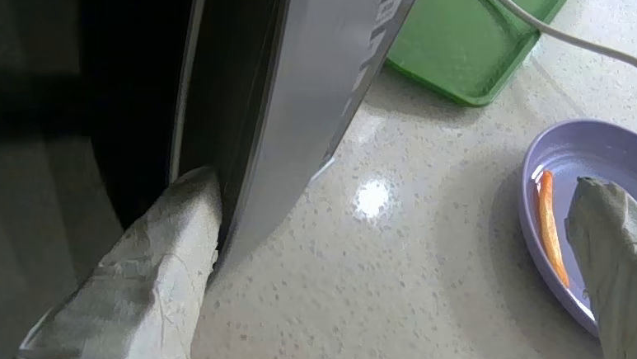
(1) depth from camera for the green tray
[centimeters]
Solution: In this image, the depth of the green tray is roughly 43.5 cm.
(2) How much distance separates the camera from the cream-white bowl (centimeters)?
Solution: This photo doesn't show any cream-white bowl.
